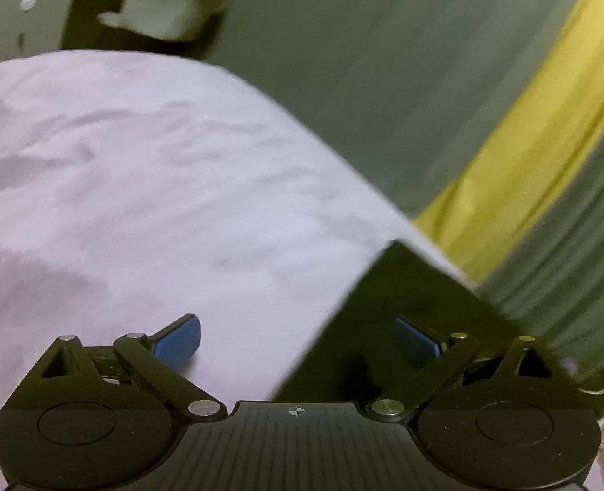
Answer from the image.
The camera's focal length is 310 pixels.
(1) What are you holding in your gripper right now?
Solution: Nothing
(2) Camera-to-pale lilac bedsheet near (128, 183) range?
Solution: 22.5cm.
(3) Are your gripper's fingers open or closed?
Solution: My gripper's fingers are open.
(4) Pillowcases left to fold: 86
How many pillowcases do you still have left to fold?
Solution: 86 pillowcases
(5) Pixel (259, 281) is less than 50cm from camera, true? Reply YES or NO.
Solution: YES.
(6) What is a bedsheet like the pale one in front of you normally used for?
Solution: Covering a mattress
